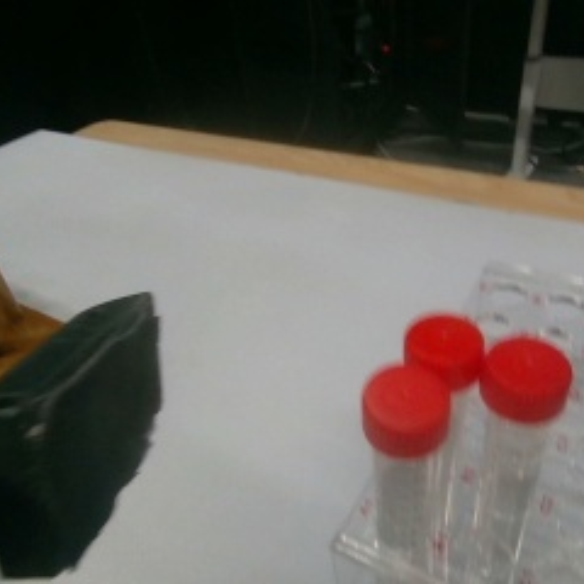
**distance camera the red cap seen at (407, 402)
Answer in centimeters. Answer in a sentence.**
The red cap seen at (407, 402) sits 12.0 cm from the camera.

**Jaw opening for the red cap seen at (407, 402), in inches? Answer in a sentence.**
The real width of the red cap seen at (407, 402) is roughly 0.7 in.

